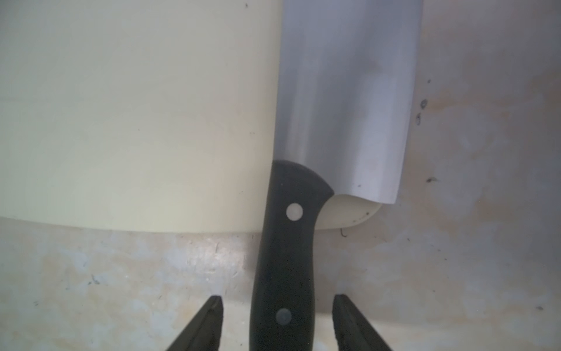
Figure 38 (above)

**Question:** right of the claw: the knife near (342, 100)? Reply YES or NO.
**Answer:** YES

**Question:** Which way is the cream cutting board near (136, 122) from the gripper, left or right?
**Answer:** left

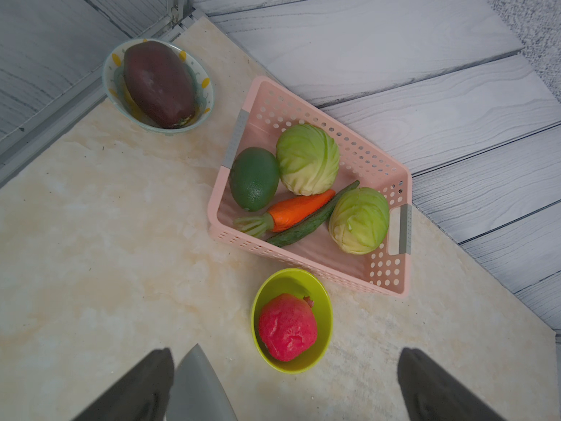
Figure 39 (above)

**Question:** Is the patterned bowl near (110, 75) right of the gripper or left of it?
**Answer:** left

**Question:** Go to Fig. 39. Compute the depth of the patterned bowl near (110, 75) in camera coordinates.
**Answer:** about 11 inches

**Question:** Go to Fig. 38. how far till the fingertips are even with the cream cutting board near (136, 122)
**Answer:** about 2 inches

